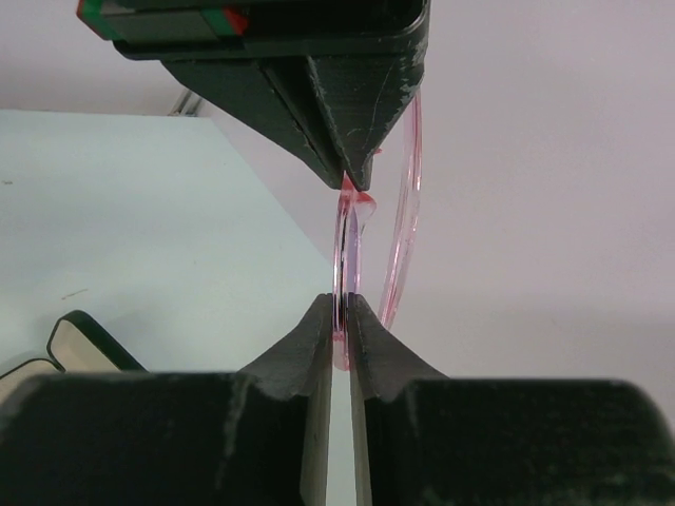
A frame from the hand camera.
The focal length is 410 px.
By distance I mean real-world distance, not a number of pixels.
Question: Can you estimate how far the spot at [639, 39] is from the spot at [131, 296]?
Answer: Roughly 614 millimetres.

Question: Is the spot at [131, 296] farther from the camera than the spot at [207, 33]? Yes or no?
Answer: yes

Question: the spot at [639, 39] or the spot at [143, 77] nearer to camera
Answer: It's the spot at [639, 39].

Question: What's the camera's distance to the spot at [75, 195]?
Answer: The depth is 453 millimetres.

Question: Report the depth value at the spot at [526, 272].
Answer: Roughly 566 millimetres.

